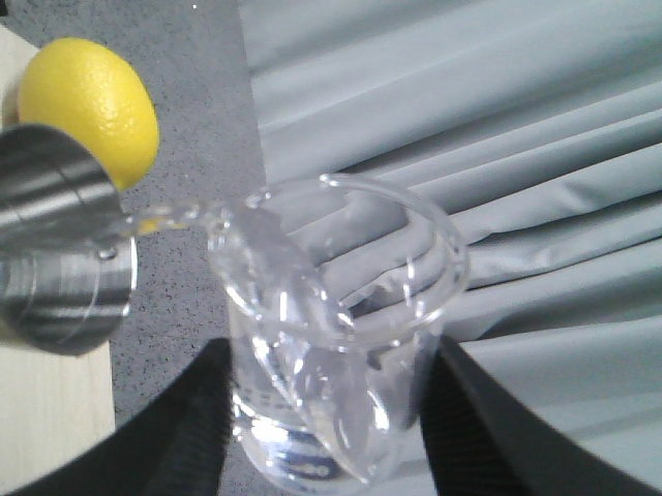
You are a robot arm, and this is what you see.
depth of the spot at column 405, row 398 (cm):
10.1
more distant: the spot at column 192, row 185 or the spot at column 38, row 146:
spot at column 192, row 185
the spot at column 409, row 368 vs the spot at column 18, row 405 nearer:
spot at column 409, row 368
